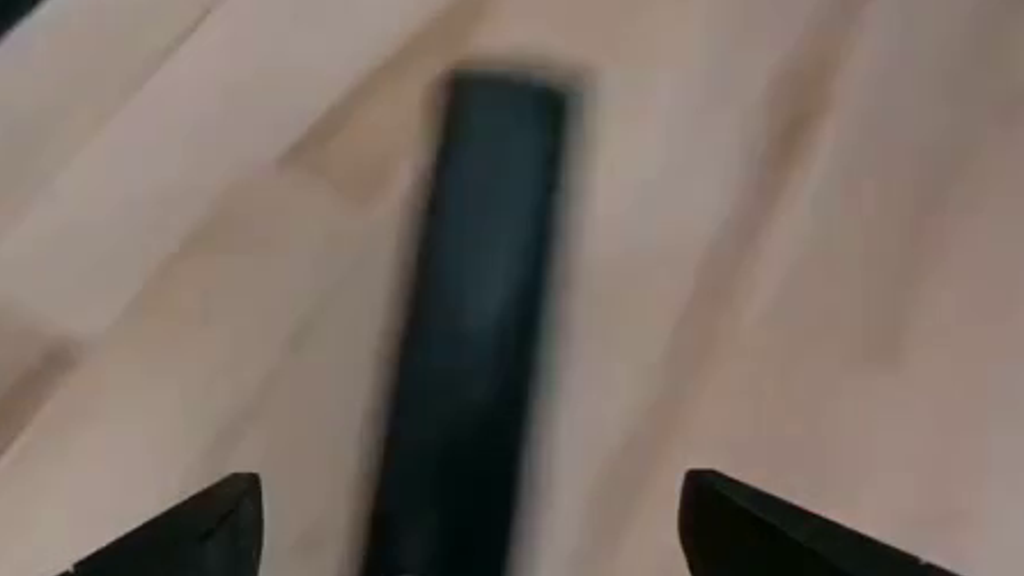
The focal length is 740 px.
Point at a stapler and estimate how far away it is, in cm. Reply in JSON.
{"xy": [467, 375], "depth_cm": 13.5}
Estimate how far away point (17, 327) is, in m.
0.20
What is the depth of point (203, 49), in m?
0.24
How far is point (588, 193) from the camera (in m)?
0.21
